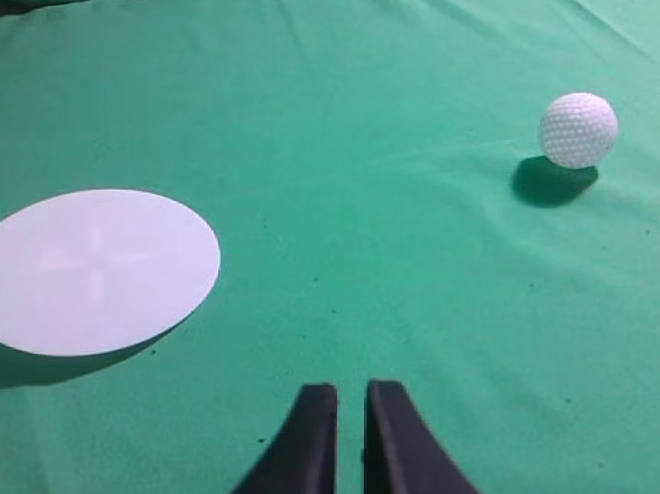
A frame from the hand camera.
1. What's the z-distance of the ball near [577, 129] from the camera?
35.4 centimeters
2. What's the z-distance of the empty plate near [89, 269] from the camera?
34.3 centimeters
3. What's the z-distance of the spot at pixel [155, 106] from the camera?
48.2 centimeters
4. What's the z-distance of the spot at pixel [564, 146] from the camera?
36.2 centimeters
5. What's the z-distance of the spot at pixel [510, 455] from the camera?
25.1 centimeters
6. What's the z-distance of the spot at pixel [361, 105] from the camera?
45.8 centimeters
